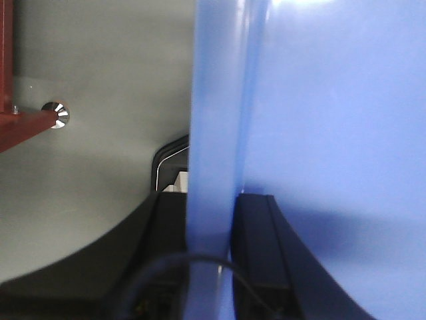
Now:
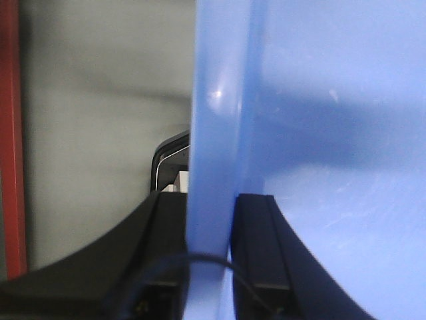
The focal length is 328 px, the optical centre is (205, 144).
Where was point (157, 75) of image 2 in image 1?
[157, 76]
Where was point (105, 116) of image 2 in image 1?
[105, 116]
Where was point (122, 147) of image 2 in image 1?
[122, 148]
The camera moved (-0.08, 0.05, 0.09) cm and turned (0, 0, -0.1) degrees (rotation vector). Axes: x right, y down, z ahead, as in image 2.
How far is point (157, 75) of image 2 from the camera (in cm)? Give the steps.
Same point in image 1: (157, 76)
Lens distortion: small
With the camera's turn undone = (157, 76) rotated by (0, 0, 0.1) degrees = (157, 76)
Shift in y = 76 - 75 = 1 px, too small to triangulate
Estimated depth: about 94.5 cm
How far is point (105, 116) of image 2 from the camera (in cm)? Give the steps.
Same point in image 1: (105, 116)
Lens distortion: small
With the camera's turn undone = (105, 116) rotated by (0, 0, 0.1) degrees = (105, 116)
Shift in x = 105 - 105 = 0 px, too small to triangulate
Estimated depth: about 93.3 cm
